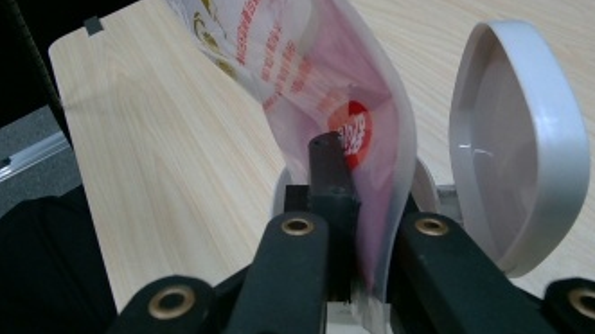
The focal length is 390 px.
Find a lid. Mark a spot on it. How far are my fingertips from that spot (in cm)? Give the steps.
Where the fingertips would meet: pixel (339, 169), depth: about 11.2 cm
Lid: pixel (515, 144), depth: about 12.4 cm
Forward = object depth - fingertip depth = 12.4 - 11.2 = 1.2 cm
Right of the fingertips: about 5.7 cm
Down from the fingertips: about -0.7 cm
Straight-line distance = sqrt(forward^2 + right^2 + down^2) = sqrt(1.2^2 + 5.7^2 + (-0.7)^2) = 5.9 cm
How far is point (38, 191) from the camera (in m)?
1.203
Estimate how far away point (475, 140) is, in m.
0.160
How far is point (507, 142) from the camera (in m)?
0.130
